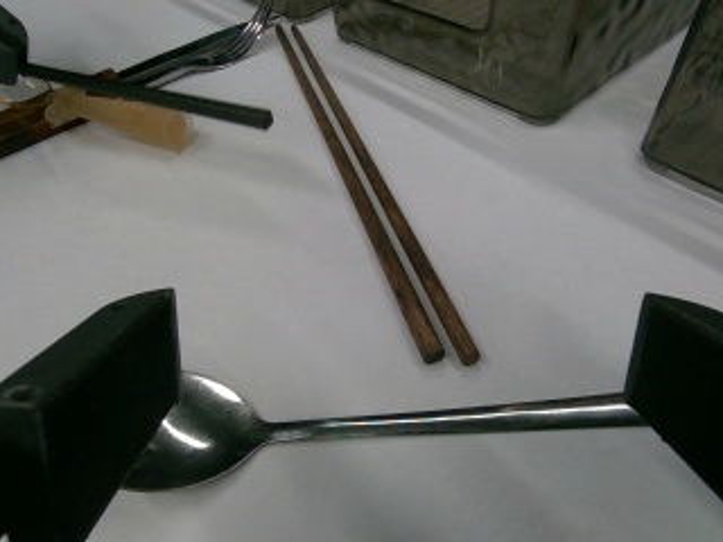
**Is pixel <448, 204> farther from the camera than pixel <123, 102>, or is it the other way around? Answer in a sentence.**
That's pixel <123, 102>.

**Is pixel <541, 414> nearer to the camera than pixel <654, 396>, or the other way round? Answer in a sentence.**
Pixel <654, 396> is the nearer one.

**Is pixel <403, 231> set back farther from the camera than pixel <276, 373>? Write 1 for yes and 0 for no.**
1

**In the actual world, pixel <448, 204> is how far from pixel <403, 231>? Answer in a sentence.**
The distance is about 2.4 centimeters.

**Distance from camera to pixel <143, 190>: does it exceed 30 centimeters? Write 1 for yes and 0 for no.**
0

